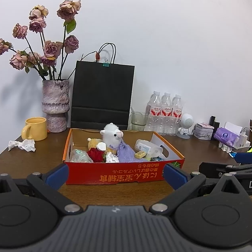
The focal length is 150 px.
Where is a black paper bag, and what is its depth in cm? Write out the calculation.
Pixel: (102, 96)
Endpoints: (72, 93), (131, 99)
Apparent span = sqrt((131 - 72)**2 + (99 - 93)**2) = 59 px
Physical span ~ 25.2 cm
Distance from the camera = focal length * physical span / apparent span = 150 * 25.2 / 59 = 64.1 cm
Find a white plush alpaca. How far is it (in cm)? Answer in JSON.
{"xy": [112, 135], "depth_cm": 43.9}
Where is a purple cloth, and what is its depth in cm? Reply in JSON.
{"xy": [125, 153], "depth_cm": 42.9}
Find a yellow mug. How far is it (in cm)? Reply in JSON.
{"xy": [35, 129], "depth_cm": 53.4}
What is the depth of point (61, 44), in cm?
47.1
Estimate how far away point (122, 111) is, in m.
0.647
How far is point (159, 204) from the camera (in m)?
0.061
